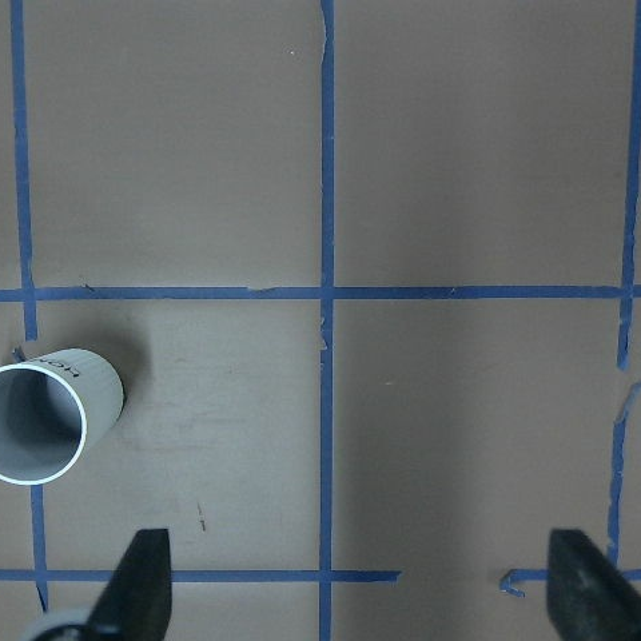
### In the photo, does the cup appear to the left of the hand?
yes

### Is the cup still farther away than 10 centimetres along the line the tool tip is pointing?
yes

